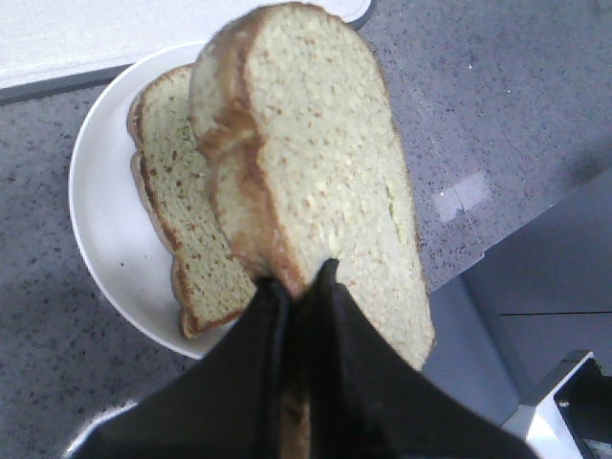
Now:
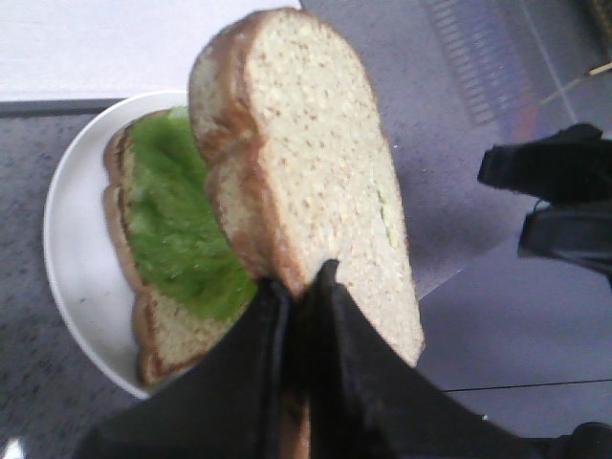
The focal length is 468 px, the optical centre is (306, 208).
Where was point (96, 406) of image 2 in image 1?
[141, 364]
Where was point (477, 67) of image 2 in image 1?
out of view
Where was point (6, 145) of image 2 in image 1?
[25, 130]
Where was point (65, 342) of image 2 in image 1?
[106, 310]
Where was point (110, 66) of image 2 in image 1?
[116, 27]
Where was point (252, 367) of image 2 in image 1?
on the gripper
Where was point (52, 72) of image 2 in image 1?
[57, 46]
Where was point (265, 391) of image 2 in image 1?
on the gripper
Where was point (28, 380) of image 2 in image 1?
[75, 346]
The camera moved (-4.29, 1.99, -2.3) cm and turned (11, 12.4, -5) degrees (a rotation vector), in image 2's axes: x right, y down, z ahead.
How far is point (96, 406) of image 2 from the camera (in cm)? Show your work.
Match in image 1: (141, 364)
Lens distortion: small
Without the rotation = (141, 364) rotated by (-11, -12.4, 5) degrees = (-29, 475)
Shift in x = -29 − 96 = -125 px
Pixels from centre = -29 − 306 = -335 px
Depth = (focal length × move right − pixels from centre × move ahead) ÷ shift = (468 × (-4.29) − (-335) × (-2.3)) ÷ (-125) = (-2007.72 − 770.5) ÷ (-125) = -2778.22 ÷ (-125) = 22.2 cm
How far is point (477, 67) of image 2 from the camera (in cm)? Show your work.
Match in image 1: out of view, so can't triangulate
Depth by eye ≈ 67.4 cm
